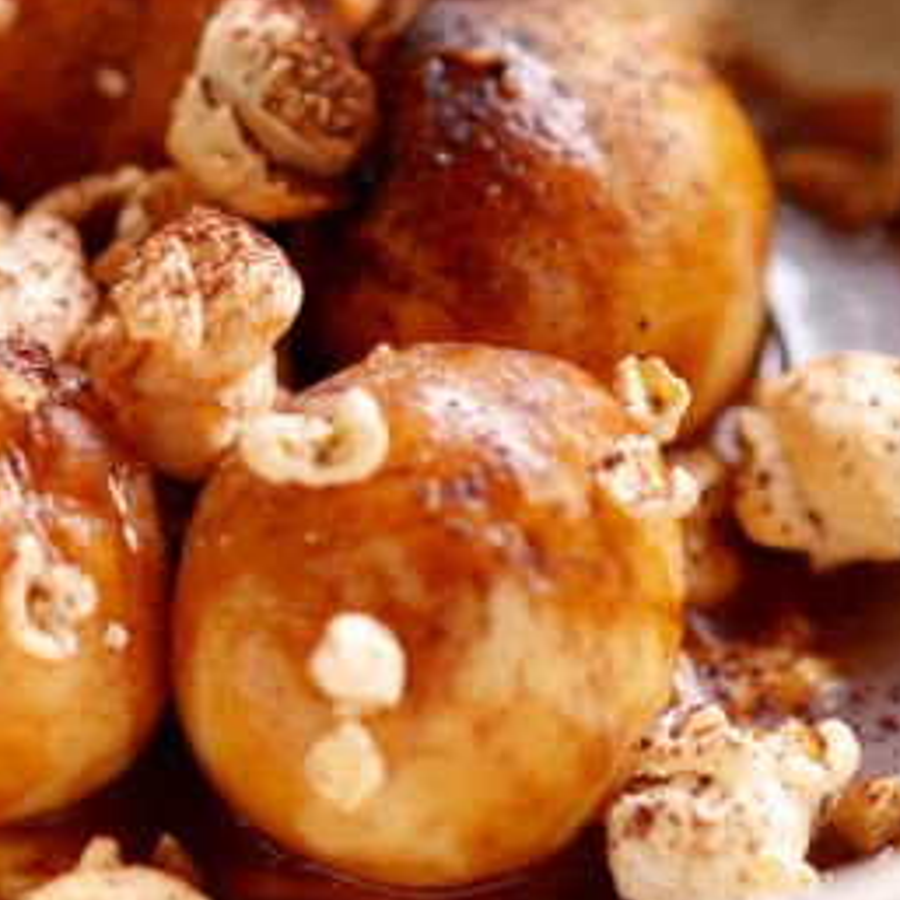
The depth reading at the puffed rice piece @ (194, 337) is 28.2 cm.
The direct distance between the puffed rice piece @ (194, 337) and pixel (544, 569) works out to 2.8 cm.
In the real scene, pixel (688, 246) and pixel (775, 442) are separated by 1.6 cm, point to point.
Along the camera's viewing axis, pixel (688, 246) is 30.7 cm out.
